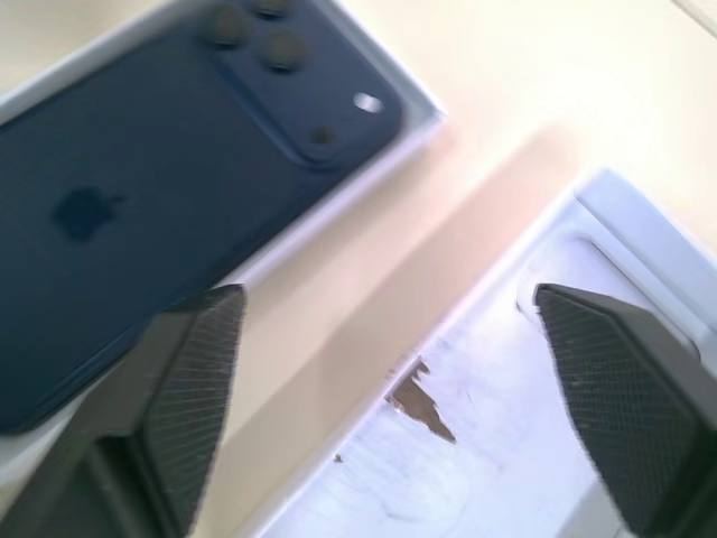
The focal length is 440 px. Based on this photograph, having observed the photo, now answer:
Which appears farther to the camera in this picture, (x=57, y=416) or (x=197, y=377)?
(x=57, y=416)

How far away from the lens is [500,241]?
0.601 ft

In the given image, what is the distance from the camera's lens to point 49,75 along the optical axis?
14.4 centimetres

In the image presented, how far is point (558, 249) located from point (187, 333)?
156 millimetres

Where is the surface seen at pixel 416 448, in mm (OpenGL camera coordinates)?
(22, -64, -156)

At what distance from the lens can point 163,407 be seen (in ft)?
0.203

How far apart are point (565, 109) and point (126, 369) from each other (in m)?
0.211

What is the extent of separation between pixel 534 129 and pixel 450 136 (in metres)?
0.040

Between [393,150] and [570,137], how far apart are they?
0.304 ft

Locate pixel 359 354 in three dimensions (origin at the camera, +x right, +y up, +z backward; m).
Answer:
(0.002, -0.032, -0.165)

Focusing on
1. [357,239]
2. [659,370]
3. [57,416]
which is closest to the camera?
[659,370]

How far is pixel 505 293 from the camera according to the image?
174 millimetres

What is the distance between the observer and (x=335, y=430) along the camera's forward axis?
0.156 m

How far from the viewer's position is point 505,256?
0.178 metres

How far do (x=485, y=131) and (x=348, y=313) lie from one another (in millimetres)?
102

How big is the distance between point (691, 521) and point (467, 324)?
0.109m

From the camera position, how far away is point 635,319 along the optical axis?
2.96 inches

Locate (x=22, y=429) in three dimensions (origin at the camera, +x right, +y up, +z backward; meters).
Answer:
(-0.090, -0.044, -0.119)

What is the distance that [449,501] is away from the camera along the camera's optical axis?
6.00 inches

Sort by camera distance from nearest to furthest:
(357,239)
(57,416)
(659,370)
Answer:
(659,370)
(57,416)
(357,239)

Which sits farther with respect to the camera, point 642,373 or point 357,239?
point 357,239

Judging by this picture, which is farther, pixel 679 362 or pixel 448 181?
pixel 448 181

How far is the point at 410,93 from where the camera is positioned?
18.1cm
